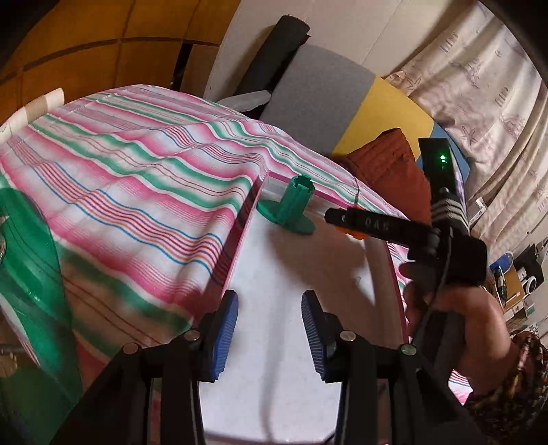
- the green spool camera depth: 23.4 cm
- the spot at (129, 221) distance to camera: 17.4 cm
